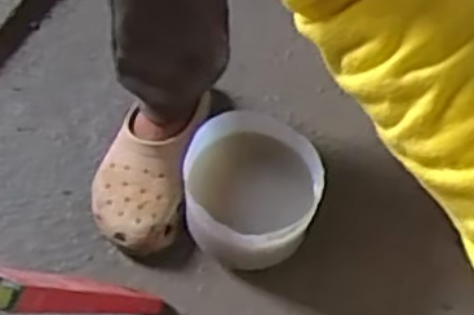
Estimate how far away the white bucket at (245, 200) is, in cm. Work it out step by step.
Edges: (251, 110), (251, 270)
Actual size ≈ 18.9 cm
Size in pixels = 270 − 110 = 160 px
Focal length ≈ 810 px
Distance from the camera = focal length × actual size ÷ size in pixels = 810 × 18.9 ÷ 160 = 95.7 cm
